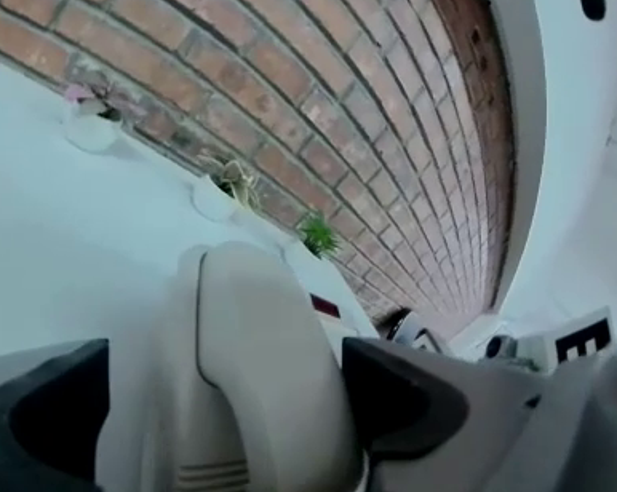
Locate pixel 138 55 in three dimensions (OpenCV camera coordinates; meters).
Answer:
(-0.196, -0.245, 0.196)

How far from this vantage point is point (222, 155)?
0.342m

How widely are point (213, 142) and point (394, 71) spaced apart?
0.346 meters

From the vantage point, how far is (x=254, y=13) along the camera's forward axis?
0.767 feet

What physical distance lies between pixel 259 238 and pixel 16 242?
0.307 m

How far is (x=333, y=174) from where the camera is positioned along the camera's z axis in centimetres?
46.8

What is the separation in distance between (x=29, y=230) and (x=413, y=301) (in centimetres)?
128.4

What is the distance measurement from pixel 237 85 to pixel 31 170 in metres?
0.279

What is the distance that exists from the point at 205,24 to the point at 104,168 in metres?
0.229

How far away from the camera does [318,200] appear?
494 mm

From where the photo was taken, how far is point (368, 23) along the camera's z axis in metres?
0.308

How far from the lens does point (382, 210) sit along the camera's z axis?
60.6cm

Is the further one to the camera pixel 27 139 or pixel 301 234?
pixel 301 234

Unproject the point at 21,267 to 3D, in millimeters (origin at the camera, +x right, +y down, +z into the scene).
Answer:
(-148, 16, 70)

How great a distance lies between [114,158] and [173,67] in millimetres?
152

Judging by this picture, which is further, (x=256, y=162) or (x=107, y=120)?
(x=256, y=162)

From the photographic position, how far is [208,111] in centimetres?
28.9

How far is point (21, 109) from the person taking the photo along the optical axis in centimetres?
10.2

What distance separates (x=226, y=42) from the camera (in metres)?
0.241

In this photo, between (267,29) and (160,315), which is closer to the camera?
(160,315)

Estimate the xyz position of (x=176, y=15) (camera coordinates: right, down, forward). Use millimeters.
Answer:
(-139, -289, 190)

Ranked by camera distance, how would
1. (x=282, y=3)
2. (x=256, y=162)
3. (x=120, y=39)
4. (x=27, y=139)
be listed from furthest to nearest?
(x=256, y=162), (x=282, y=3), (x=120, y=39), (x=27, y=139)

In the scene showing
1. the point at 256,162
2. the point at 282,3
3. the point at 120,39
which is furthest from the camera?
the point at 256,162
